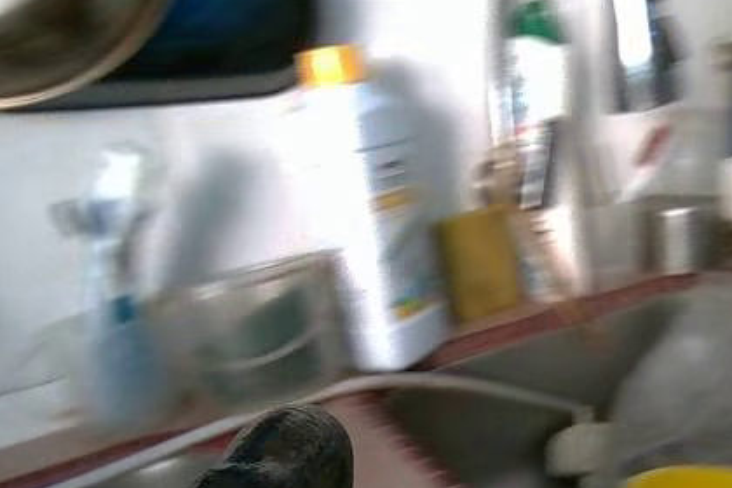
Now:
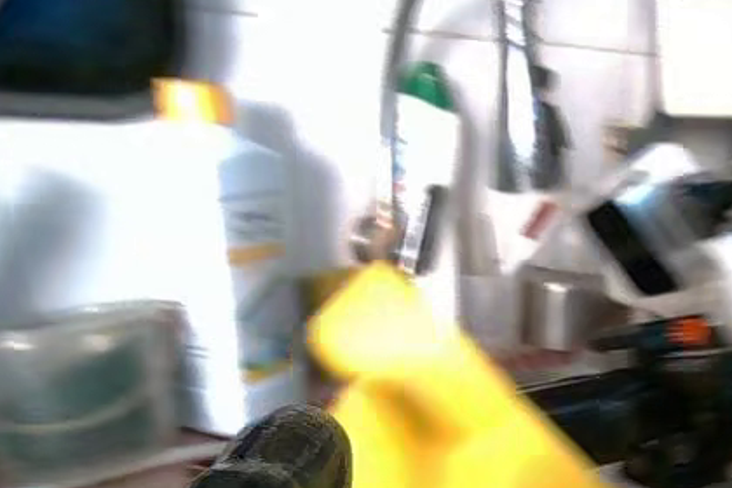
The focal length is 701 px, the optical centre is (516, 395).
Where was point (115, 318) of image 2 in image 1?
[281, 269]
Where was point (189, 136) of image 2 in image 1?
[328, 97]
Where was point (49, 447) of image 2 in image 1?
[242, 382]
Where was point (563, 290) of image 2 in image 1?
[682, 214]
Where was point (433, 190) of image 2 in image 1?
[552, 123]
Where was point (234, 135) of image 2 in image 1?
[368, 90]
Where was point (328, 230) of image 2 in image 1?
[454, 177]
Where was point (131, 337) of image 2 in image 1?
[296, 285]
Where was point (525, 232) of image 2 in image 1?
[641, 160]
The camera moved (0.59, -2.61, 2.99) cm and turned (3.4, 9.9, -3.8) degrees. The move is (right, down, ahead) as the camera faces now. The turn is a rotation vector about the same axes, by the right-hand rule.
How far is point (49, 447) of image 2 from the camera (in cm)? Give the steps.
Match in image 1: (242, 382)
Lens distortion: small
Without the rotation = (242, 382) rotated by (-3.4, -9.9, 3.8) degrees = (91, 400)
Shift in y = 400 - 447 = -47 px
Pixels from centre = 400 - 395 = 5 px
Depth = (focal length · move down - pixels from centre · move ahead) / shift = (701 · (-2.61) - 5 · 2.99) / (-47) = (-1829.61 - 14.95) / (-47) = -1844.56 / (-47) = 39.2 cm
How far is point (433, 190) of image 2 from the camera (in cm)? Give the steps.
Match in image 1: (552, 123)
Lens distortion: small
Without the rotation = (552, 123) rotated by (-3.4, -9.9, 3.8) degrees = (447, 168)
Shift in y = 168 - 190 = -22 px
Pixels from centre = 168 - 395 = -227 px
Depth = (focal length · move down - pixels from centre · move ahead) / shift = (701 · (-2.61) - (-227) · 2.99) / (-22) = (-1829.61 - (-678.73)) / (-22) = -1150.88 / (-22) = 52.3 cm
